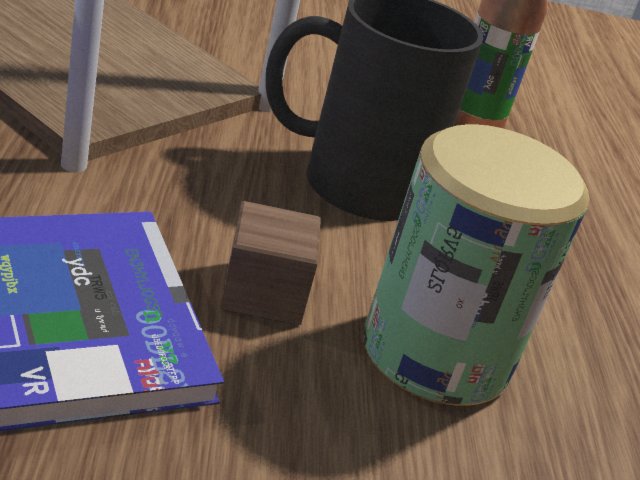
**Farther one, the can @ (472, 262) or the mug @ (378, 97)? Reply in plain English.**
Of the pair the can @ (472, 262) and the mug @ (378, 97), the one farther out is the mug.

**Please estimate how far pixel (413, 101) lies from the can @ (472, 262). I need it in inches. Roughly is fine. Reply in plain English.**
The distance separating pixel (413, 101) and the can @ (472, 262) is roughly 6 inches.

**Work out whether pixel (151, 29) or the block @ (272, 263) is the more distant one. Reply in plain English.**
Of pixel (151, 29) and the block @ (272, 263), the one farther from the camera is pixel (151, 29).

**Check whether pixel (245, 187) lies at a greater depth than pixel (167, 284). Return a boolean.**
True

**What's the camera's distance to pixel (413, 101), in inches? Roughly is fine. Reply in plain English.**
Pixel (413, 101) has a depth from the camera of 21 inches.

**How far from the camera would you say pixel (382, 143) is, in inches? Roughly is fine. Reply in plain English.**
From where the picture was taken, pixel (382, 143) is about 22 inches away.

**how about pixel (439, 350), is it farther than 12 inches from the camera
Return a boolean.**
True

